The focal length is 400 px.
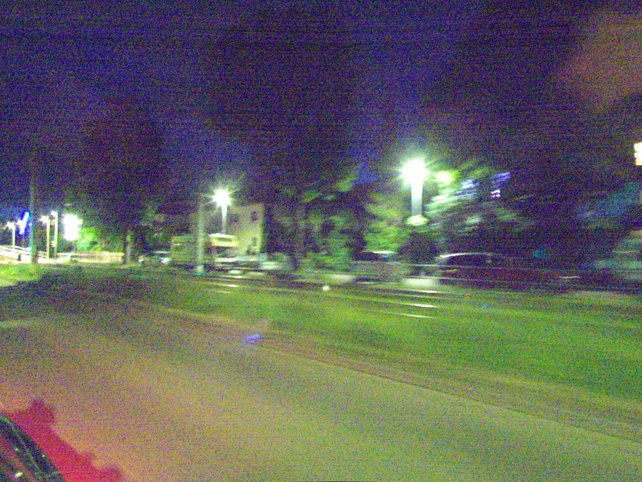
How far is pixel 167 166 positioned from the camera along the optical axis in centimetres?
3764

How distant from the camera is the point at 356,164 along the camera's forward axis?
2044 cm

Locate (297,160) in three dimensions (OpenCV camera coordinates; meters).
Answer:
(-1.29, -4.38, 22.63)

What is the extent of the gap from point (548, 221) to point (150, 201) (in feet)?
103

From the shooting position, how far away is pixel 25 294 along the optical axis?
12841mm

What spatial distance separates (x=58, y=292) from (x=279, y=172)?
11923 millimetres

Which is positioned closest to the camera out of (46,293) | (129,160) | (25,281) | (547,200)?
(46,293)

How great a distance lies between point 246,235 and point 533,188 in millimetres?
33945

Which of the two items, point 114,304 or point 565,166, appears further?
point 565,166

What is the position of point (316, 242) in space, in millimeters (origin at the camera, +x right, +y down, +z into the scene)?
(-272, 97, 30446)

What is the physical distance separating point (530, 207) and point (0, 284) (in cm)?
2315

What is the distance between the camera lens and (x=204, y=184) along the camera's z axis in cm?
2634

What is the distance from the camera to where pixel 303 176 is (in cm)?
2135

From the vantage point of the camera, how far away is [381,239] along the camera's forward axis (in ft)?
87.8

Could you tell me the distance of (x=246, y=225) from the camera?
46.9 m

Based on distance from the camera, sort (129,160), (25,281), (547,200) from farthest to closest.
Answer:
1. (129,160)
2. (547,200)
3. (25,281)

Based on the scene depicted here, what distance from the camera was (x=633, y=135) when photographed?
2217 cm

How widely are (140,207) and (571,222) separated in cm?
3262

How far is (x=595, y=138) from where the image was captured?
2061 centimetres

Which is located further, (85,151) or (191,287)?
(85,151)

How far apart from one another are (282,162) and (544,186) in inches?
522

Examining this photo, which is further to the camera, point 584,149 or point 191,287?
point 584,149

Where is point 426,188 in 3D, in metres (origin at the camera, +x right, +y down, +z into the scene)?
(8.06, -3.90, 30.06)
